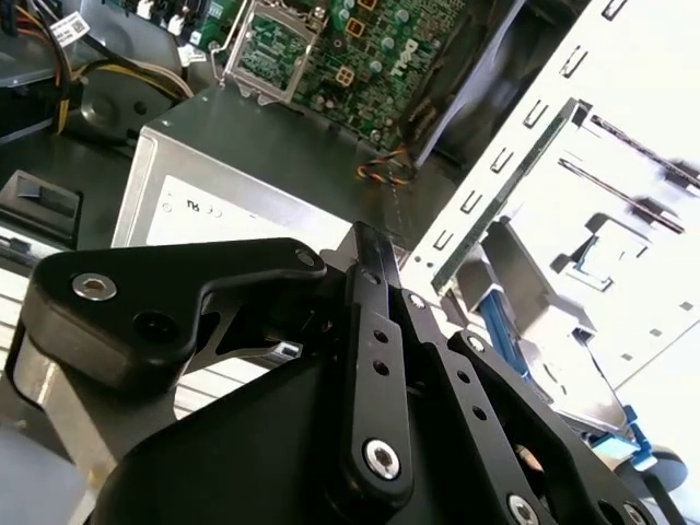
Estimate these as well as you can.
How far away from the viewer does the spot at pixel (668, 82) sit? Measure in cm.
32.5 cm

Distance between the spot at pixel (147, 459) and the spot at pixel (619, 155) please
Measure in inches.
15.7 in

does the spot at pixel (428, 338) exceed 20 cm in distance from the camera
no

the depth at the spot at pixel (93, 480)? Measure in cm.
6.1 cm

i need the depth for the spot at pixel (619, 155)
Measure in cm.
34.9 cm

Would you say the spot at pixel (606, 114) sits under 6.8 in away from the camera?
no

